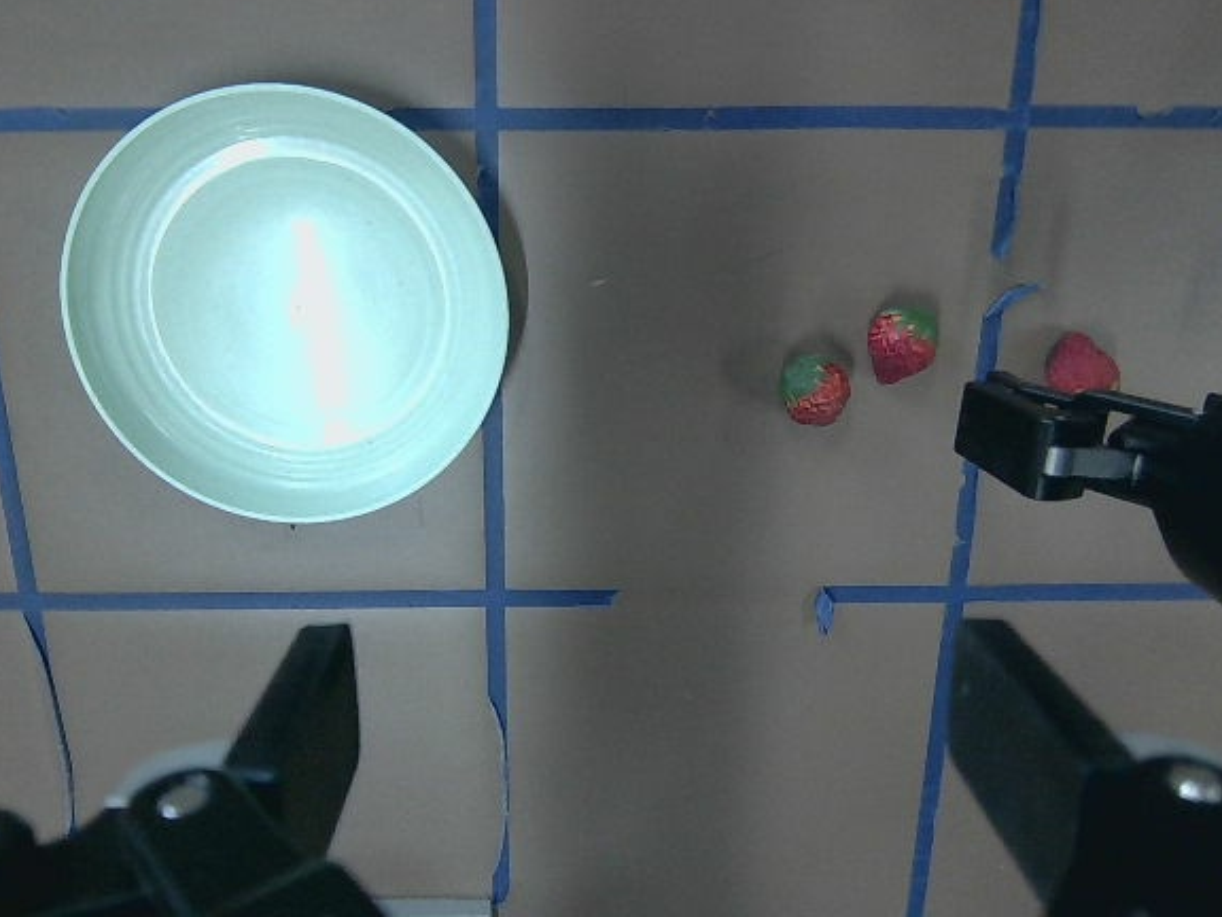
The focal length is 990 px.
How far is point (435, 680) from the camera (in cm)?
52.4
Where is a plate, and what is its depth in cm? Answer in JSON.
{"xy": [287, 321], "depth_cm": 46.1}
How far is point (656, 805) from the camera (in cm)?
54.9
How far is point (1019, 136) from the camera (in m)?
0.448
